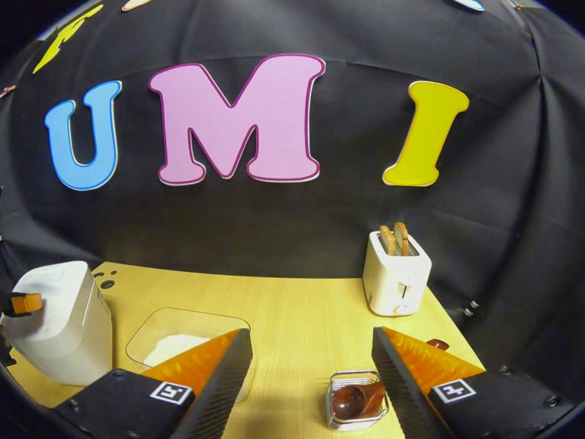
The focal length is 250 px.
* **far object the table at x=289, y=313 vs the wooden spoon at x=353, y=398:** The table.
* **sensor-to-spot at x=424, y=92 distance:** 15.9 in.
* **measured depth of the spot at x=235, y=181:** 20.6 in.
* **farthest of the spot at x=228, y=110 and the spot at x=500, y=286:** The spot at x=500, y=286.
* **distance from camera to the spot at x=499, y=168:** 18.3 in.
